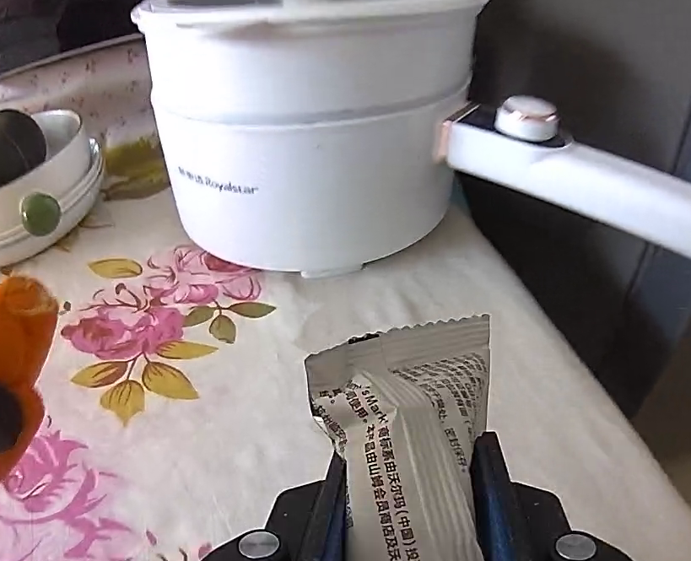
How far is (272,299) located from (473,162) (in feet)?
0.516

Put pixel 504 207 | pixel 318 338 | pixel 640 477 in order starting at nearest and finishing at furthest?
1. pixel 640 477
2. pixel 318 338
3. pixel 504 207

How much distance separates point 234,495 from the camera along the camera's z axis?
23.9cm

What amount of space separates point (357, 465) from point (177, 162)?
0.847 feet

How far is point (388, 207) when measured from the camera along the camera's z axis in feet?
0.985

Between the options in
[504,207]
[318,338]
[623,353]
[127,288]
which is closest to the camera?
[318,338]

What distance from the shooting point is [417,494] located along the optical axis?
8.9 centimetres

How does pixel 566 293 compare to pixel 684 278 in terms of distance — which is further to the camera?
pixel 566 293

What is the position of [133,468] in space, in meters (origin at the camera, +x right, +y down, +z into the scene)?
(-0.117, 0.097, 0.251)

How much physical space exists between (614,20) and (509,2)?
223mm

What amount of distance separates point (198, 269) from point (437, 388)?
0.293 m

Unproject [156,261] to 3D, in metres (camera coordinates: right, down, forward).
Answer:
(-0.146, -0.016, 0.383)

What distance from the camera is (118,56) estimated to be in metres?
0.467

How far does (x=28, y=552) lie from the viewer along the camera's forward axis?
0.686 feet

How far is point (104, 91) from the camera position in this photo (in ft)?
1.582

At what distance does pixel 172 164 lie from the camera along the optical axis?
313 millimetres

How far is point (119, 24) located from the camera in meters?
0.425

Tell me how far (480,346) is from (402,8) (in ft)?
0.571

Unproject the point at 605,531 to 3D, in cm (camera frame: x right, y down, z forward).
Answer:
(12.2, 12.0, 20.6)

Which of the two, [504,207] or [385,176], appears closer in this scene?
[385,176]

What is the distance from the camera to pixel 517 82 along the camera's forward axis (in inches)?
22.33

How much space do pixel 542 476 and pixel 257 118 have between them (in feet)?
0.758

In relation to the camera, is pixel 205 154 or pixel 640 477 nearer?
pixel 640 477
